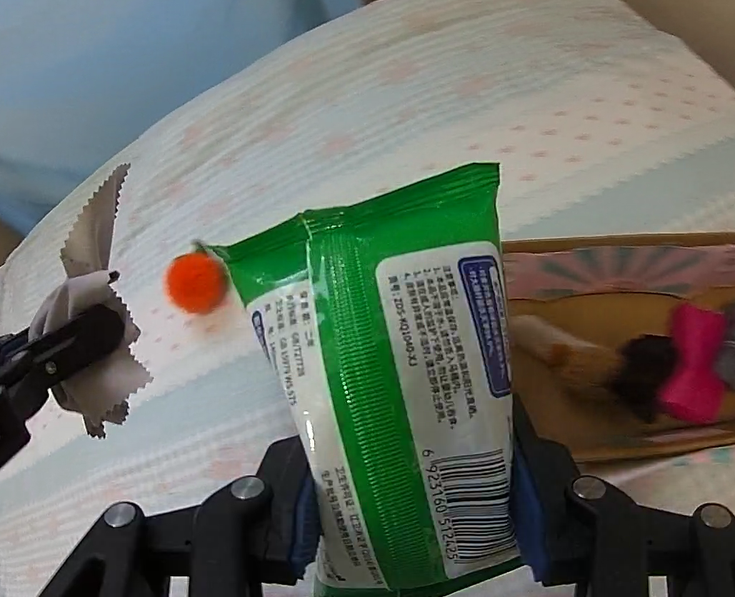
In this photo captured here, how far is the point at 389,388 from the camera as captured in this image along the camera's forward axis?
0.281ft

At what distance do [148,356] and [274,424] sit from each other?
23.2cm

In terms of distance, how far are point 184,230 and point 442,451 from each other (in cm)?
60.3

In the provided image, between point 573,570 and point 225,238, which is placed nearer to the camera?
point 573,570

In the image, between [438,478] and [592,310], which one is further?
[592,310]

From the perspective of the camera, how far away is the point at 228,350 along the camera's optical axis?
20.35 inches

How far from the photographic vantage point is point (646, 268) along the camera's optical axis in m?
0.319

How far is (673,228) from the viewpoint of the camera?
372 mm

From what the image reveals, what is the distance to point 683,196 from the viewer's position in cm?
37.8

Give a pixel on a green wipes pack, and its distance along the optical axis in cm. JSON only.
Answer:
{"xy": [385, 348], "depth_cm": 8.6}

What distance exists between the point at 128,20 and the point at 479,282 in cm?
98.6

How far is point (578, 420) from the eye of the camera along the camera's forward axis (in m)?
0.339

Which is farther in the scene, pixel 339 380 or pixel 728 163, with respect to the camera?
pixel 728 163

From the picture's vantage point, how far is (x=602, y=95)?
45.4 cm

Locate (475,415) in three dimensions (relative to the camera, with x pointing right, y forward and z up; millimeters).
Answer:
(22, 85, -24)

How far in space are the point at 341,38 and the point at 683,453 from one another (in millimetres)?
699

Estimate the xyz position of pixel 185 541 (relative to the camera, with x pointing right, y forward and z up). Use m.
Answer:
(-0.035, 0.067, -0.045)

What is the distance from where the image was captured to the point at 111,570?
5.3 centimetres
